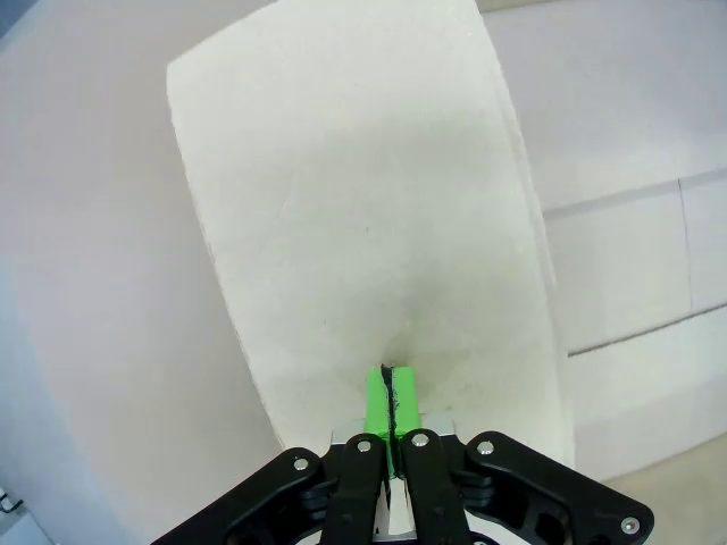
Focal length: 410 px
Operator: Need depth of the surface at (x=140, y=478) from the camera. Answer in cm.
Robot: 35 cm
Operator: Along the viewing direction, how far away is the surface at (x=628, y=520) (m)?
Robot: 0.06 m
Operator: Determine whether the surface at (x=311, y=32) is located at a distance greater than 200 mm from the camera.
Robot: no
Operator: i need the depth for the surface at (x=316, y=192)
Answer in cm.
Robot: 15 cm
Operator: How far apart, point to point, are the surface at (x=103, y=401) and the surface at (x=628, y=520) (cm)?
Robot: 41 cm
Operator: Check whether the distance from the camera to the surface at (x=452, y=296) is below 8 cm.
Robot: no
